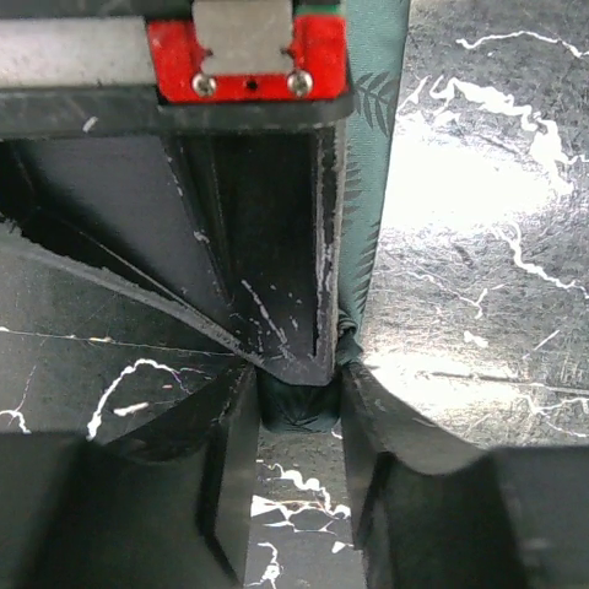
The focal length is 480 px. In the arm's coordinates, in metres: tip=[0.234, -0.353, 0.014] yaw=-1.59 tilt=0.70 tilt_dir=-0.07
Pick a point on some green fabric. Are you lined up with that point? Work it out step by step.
Green fabric: pixel (376, 21)
Spot straight below the gripper: (302, 361)
Gap right in the picture ≈ 0.020 m
Gap up in the picture ≈ 0.099 m
Picture right, in the arm's axes = (cos(yaw), sin(yaw)) = (cos(-1.59), sin(-1.59)) = (-0.019, -1.000)
Picture up, in the arm's axes = (-sin(yaw), cos(yaw)) = (1.000, -0.019)
Move = gap right × picture right + gap up × picture up = 0.020 × (-0.019, -1.000) + 0.099 × (1.000, -0.019) = (0.099, -0.022) m
Target = tip + move = (0.234, -0.353) + (0.099, -0.022) = (0.333, -0.375) m
Distance to move = √(0.099² + (-0.022)²) = 0.101 m
Lined up (within 0.02 m)? 0.101 ≥ 0.02, so no
